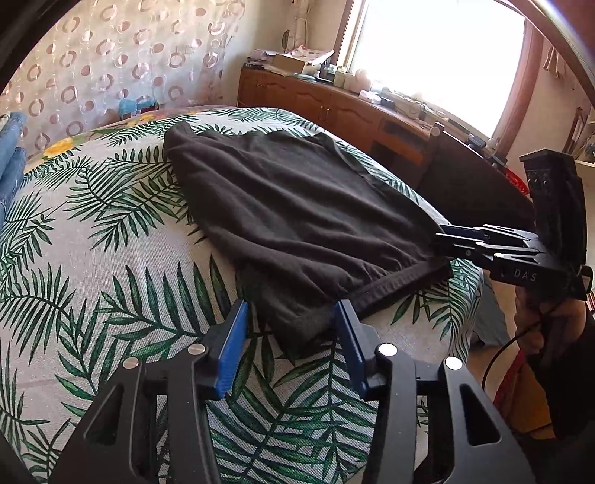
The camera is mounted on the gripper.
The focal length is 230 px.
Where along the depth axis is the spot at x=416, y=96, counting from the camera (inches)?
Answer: 47.1
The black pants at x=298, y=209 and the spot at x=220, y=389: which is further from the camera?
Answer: black pants at x=298, y=209
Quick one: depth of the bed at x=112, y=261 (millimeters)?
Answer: 123
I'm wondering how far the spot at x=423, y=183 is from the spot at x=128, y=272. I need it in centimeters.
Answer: 78.9
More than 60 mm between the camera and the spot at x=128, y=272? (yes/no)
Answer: yes
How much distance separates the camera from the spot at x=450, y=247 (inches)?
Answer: 6.8
